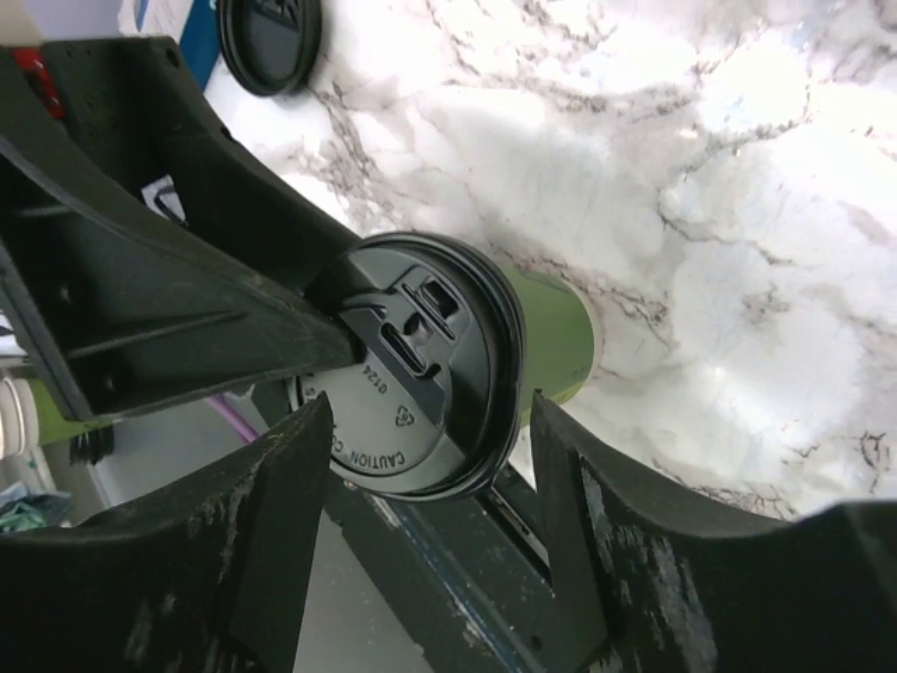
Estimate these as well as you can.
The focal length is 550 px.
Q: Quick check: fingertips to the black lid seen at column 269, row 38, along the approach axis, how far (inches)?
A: 12.9 inches in the pointing direction.
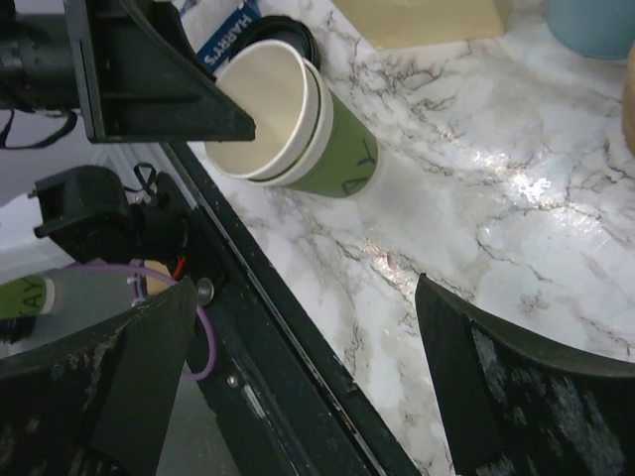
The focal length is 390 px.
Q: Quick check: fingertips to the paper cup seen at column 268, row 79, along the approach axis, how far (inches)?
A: 6.4 inches in the pointing direction.
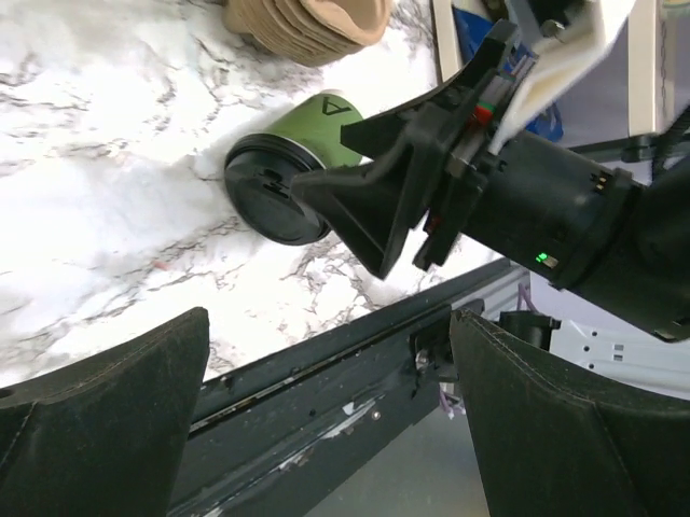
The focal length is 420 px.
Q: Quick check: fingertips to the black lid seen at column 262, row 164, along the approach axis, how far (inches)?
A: 5.6 inches in the pointing direction.
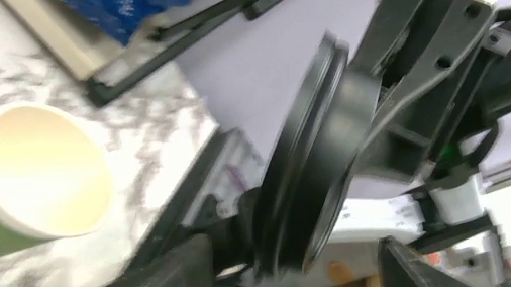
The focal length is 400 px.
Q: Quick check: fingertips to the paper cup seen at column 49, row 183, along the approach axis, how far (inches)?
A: 3.5 inches in the pointing direction.
